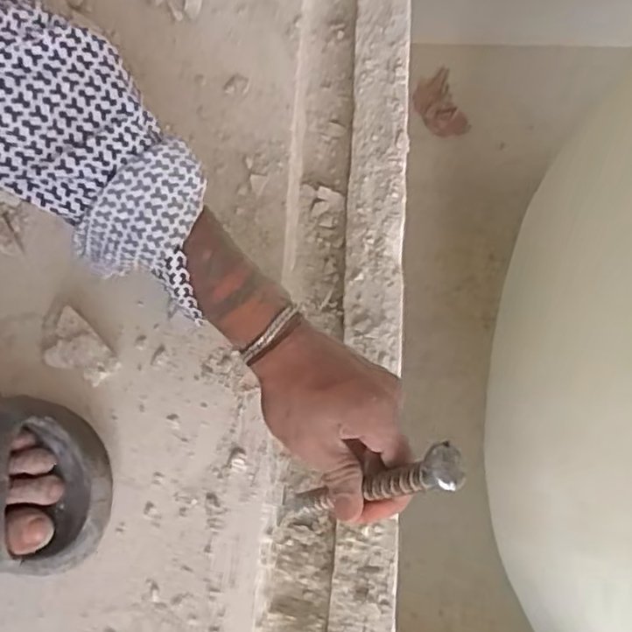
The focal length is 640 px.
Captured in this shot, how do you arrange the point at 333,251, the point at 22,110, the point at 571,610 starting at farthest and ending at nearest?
1. the point at 571,610
2. the point at 333,251
3. the point at 22,110

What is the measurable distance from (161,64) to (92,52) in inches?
10.03

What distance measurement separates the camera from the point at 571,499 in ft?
5.061

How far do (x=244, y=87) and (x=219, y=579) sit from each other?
0.406 m

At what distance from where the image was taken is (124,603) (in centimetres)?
46.5

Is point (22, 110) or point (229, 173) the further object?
point (229, 173)

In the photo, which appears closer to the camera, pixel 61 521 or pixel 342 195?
pixel 61 521

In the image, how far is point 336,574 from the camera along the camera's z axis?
0.501m

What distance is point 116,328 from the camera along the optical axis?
0.517 meters

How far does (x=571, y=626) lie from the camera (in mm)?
1462

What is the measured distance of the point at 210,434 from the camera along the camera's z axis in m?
0.493

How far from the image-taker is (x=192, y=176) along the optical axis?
1.210ft

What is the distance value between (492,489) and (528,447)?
0.180 meters

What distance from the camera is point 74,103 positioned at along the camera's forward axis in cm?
33.9

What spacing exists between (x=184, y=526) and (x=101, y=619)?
0.085m

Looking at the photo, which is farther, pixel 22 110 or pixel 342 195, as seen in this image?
pixel 342 195

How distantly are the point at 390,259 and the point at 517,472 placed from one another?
1365mm

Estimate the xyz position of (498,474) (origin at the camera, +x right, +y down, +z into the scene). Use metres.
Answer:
(0.516, 0.449, 1.817)

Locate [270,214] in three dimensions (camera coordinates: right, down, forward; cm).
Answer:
(-3.8, -8.5, 53.6)

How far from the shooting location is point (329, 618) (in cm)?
49.3

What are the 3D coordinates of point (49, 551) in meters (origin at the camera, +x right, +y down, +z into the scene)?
(-0.185, 0.164, 0.446)

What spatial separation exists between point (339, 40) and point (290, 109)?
139 mm

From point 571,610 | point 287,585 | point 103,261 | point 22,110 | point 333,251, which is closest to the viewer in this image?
point 22,110
